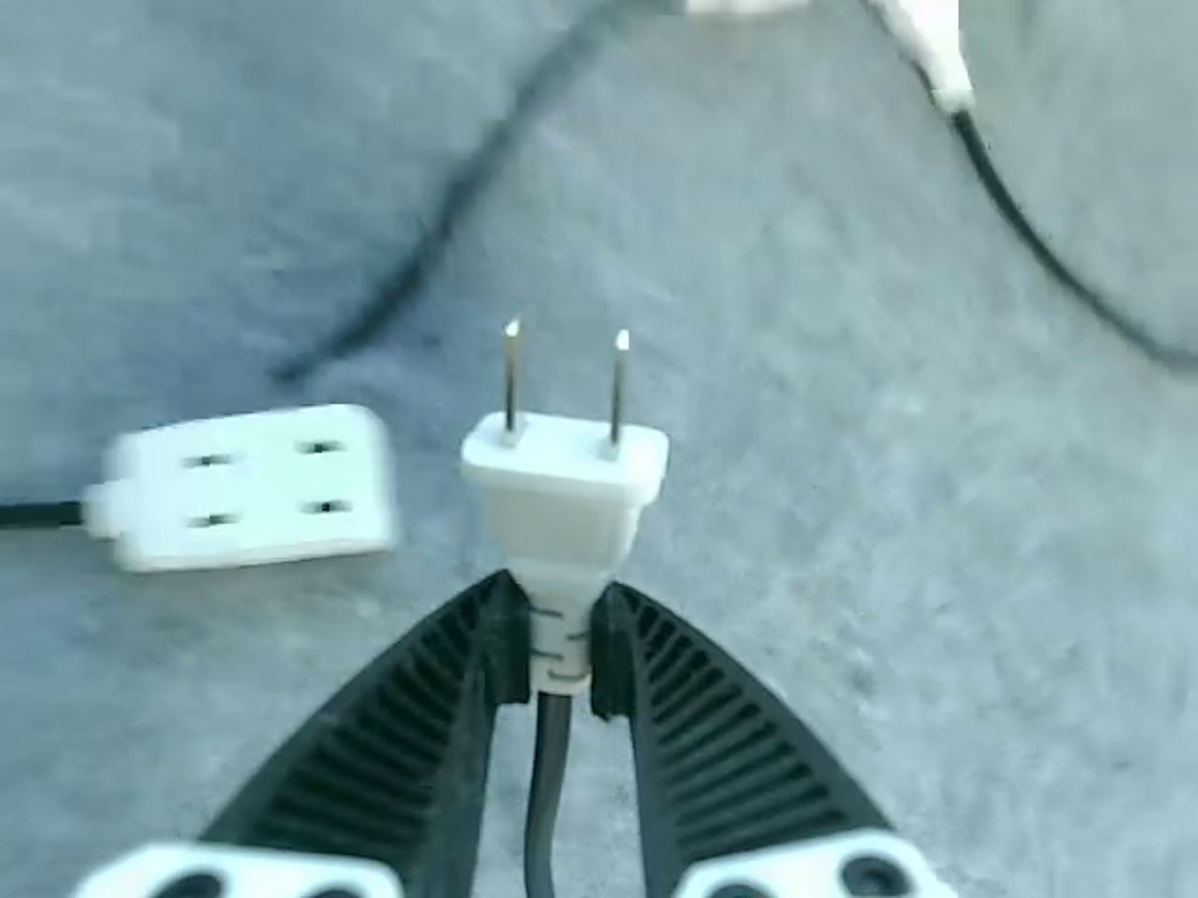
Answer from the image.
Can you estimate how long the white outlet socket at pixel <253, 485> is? Around 6.9 cm long.
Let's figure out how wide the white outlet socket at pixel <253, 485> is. Around 3.2 cm across.
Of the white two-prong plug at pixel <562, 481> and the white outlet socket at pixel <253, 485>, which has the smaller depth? The white two-prong plug is the nearer one.
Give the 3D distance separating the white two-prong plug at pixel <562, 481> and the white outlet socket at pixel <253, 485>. Straight line: 9.7 cm.
